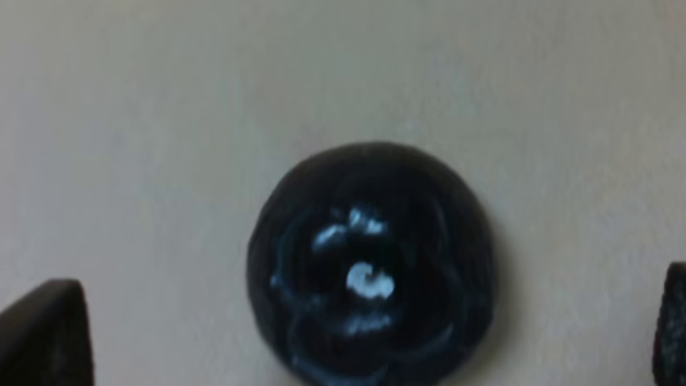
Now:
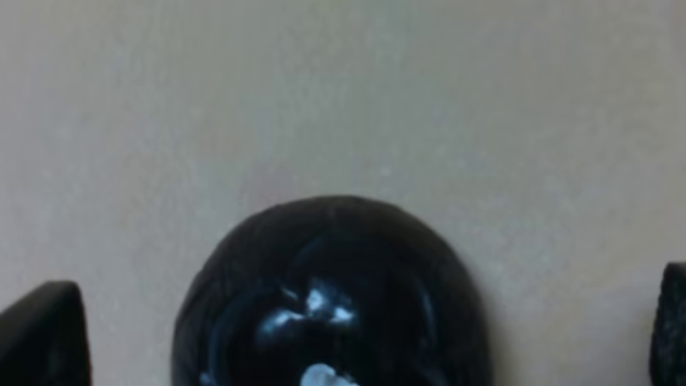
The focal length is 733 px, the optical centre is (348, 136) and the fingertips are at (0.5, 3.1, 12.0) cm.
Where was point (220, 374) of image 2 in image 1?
[285, 275]
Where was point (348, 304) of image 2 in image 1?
[380, 216]
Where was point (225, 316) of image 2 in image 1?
[287, 233]
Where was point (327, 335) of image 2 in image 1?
[365, 241]
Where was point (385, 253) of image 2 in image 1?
[407, 178]
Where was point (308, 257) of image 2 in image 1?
[348, 184]
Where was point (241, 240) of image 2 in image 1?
[295, 177]
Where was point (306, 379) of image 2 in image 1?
[351, 275]
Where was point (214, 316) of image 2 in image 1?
[278, 234]
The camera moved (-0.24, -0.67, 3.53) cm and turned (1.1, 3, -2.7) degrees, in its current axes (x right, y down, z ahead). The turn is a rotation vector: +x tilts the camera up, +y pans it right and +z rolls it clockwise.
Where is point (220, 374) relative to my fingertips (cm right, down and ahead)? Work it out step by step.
Match in image 1: (285, 275)
Lens distortion: small
Corrected for the turn = (285, 275) rotated by (-1.1, -3, 2.7) degrees = (239, 286)
Disparity in y = 286 − 374 = -88 px
Pixels from centre = 286 − 136 = 150 px
Depth = (focal length × move down − pixels from centre × move ahead) / disparity = (733 × (-0.67) − 150 × 3.53) / (-88) = (-491.11 − 529.5) / (-88) = -1020.61 / (-88) = 11.6 cm
Right of the camera = (x − centre x) × depth / focal length = (220 − 348) × 11.6 / 733 = -2.0 cm
Down from the camera = (y − centre y) × depth / focal length = (374 − 136) × 11.6 / 733 = 3.8 cm
Offset = (right, down, depth) − fingertips = (-2.0, 3.8, 11.6) − (0.5, 3.1, 12.0) = (-2.5, 0.7, -0.4) cm
Between the fingers? maybe
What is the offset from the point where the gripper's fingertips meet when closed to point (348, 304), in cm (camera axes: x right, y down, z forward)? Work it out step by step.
Match in image 1: (380, 216)
Lens distortion: small
Corrected for the turn = (380, 216) rotated by (-1.1, -3, 2.7) degrees = (338, 231)
Disparity in y = 231 − 304 = -73 px
Pixels from centre = 231 − 136 = 95 px
Depth = (focal length × move down − pixels from centre × move ahead) / disparity = (733 × (-0.67) − 95 × 3.53) / (-73) = (-491.11 − 335.35) / (-73) = -826.46 / (-73) = 11.3 cm
Right of the camera = (x − centre x) × depth / focal length = (348 − 348) × 11.3 / 733 = 0.0 cm
Down from the camera = (y − centre y) × depth / focal length = (304 − 136) × 11.3 / 733 = 2.6 cm
Offset = (right, down, depth) − fingertips = (0.0, 2.6, 11.3) − (0.5, 3.1, 12.0) = (-0.5, -0.5, -0.7) cm
Between the fingers? yes
